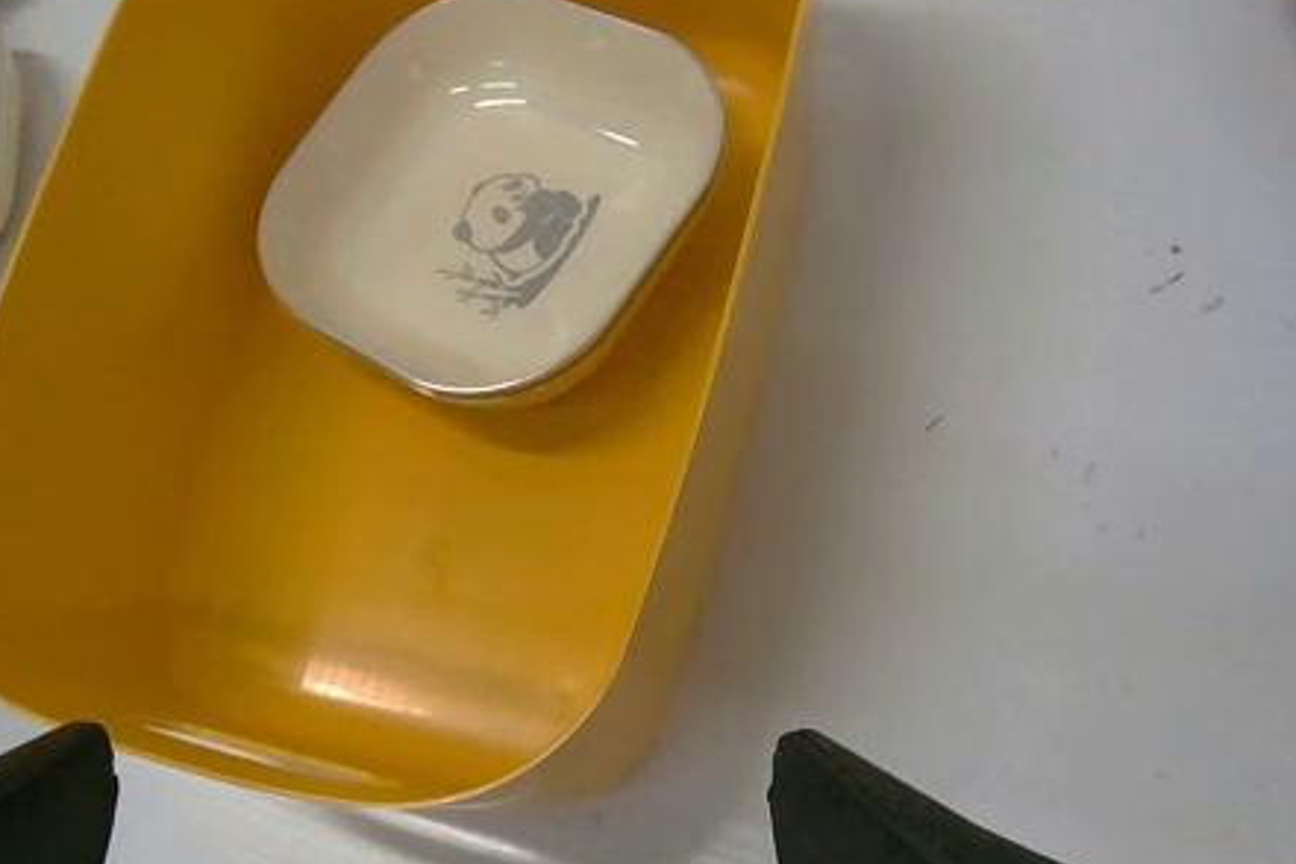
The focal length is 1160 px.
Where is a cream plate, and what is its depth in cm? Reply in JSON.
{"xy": [509, 160], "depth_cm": 41.0}
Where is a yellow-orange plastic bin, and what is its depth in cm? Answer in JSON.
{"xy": [315, 583], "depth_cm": 40.6}
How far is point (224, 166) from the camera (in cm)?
40.5
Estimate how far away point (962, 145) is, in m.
0.383
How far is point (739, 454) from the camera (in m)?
0.354
